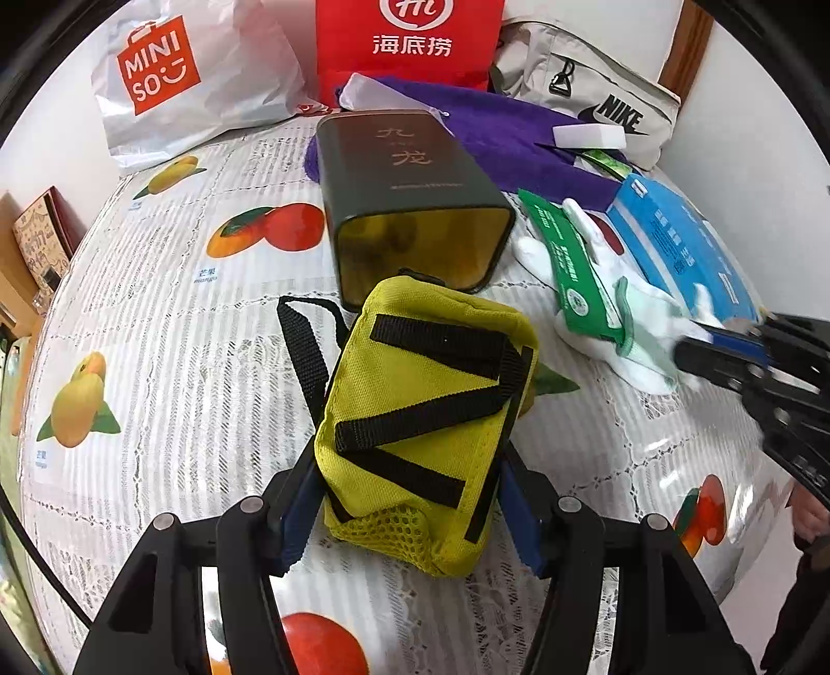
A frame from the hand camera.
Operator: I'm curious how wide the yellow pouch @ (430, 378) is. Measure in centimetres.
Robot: 6cm.
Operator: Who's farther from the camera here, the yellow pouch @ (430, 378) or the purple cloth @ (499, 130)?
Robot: The purple cloth.
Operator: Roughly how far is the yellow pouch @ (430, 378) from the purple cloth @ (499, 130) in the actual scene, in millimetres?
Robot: 345mm.
